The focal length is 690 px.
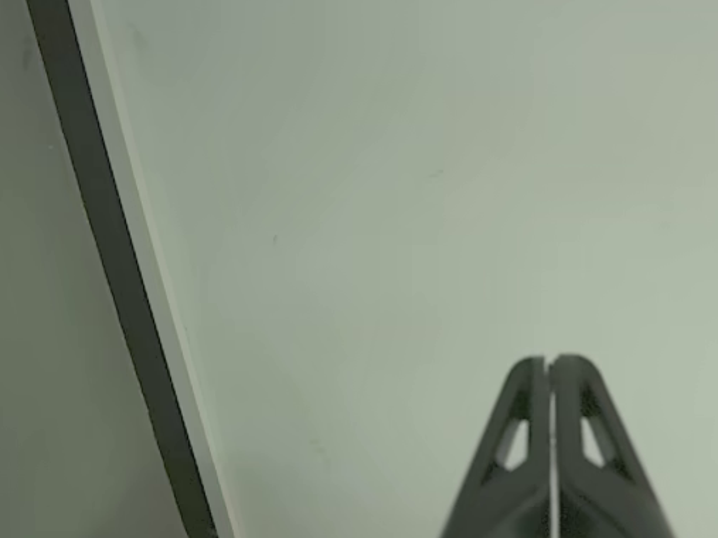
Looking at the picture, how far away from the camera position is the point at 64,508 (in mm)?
794

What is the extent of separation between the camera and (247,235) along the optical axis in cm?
80.6

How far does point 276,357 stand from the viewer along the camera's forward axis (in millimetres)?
864

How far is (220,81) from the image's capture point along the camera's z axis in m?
0.744

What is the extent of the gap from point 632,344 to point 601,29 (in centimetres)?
34.0

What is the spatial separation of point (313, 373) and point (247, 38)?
375mm

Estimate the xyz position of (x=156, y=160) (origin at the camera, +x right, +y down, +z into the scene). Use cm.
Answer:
(-20.2, -11.1, 79.8)

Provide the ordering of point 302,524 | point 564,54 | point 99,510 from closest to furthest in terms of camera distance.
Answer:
point 564,54 < point 99,510 < point 302,524

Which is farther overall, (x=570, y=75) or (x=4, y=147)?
(x=4, y=147)

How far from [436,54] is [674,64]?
0.226 metres

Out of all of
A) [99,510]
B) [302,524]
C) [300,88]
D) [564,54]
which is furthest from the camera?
[302,524]

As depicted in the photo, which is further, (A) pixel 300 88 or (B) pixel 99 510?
(B) pixel 99 510

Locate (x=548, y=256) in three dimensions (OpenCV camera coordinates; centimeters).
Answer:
(20.2, -1.5, 72.3)

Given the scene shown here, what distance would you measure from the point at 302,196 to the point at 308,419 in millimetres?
291

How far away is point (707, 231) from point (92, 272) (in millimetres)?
669

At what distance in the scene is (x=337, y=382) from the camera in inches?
33.70

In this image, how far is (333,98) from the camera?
719 millimetres

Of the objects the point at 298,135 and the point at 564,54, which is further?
the point at 298,135

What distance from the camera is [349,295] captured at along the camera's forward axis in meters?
0.803

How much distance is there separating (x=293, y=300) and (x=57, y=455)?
0.934 feet

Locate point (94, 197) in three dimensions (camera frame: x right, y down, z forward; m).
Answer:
(-0.271, -0.073, 0.824)

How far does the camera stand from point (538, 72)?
0.653 meters

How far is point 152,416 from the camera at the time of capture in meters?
0.936
